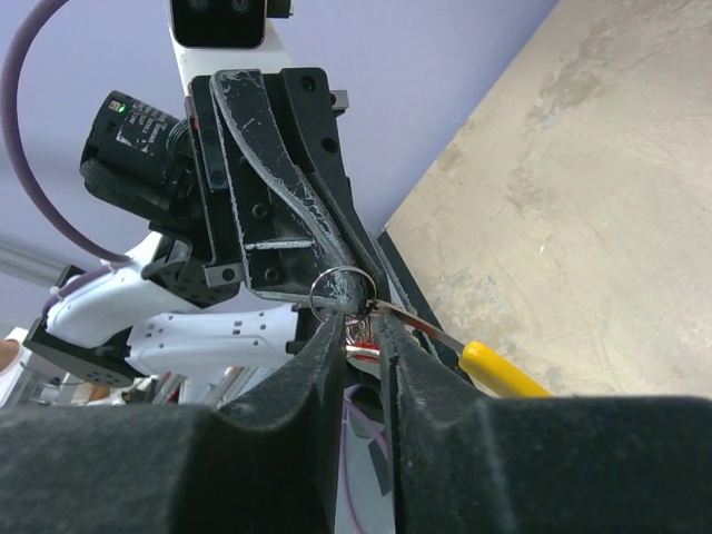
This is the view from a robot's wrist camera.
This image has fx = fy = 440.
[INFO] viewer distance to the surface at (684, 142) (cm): 37
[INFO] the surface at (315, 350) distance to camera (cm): 10
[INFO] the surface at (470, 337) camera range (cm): 48
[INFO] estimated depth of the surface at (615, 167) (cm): 41
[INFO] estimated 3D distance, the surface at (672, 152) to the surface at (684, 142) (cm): 1
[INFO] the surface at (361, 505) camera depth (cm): 49
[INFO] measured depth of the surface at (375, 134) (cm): 66
